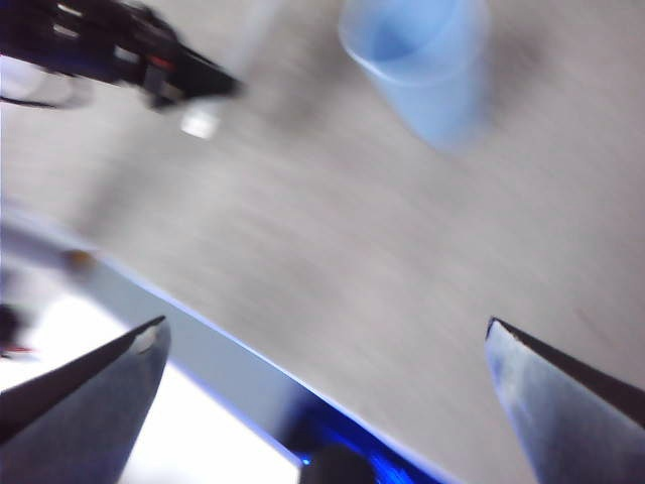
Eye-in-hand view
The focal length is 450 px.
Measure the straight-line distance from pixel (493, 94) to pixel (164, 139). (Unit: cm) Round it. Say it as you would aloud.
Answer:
Thirty-seven centimetres.
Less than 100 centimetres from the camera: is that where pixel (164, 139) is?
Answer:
Yes.
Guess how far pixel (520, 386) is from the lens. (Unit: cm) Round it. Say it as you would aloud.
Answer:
Ten centimetres.
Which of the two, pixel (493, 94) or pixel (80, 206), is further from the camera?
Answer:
Pixel (80, 206).
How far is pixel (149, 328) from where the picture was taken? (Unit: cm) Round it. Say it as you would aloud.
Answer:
Ten centimetres.
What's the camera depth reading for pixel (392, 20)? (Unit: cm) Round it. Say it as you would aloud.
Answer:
Thirty-three centimetres.
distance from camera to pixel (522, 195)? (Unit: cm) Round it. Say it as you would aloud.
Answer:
Thirty-four centimetres.
